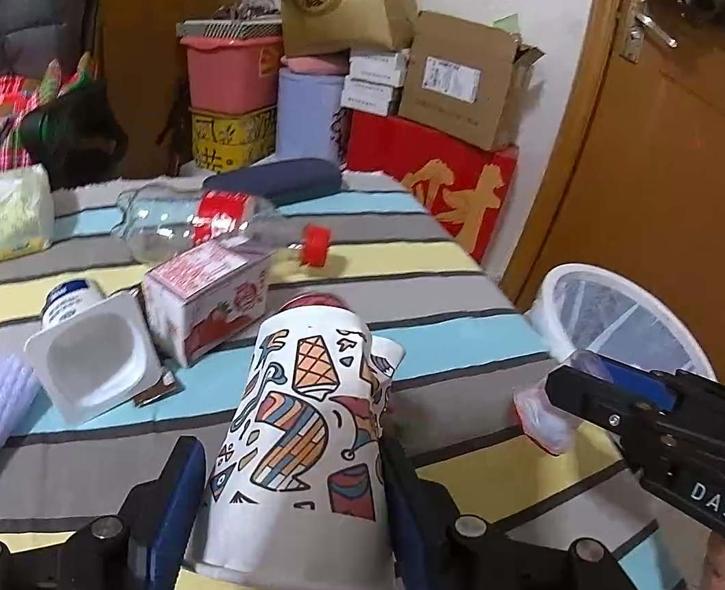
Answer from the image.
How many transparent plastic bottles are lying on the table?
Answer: There is one transparent plastic bottle on the table.
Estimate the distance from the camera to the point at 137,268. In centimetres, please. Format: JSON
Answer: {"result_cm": 28.3}
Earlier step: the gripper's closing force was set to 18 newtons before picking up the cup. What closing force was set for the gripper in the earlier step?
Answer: 18 newtons
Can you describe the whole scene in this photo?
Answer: A gripper holds a white paper cup with colourful drawings above a table covered with a striped cloth. Various empty packages and other items lie on the table, and another gripper is at the right near a waste bin. Boxes and storage containers are stacked in the background, with a brown door to the right.
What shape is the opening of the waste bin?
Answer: Round
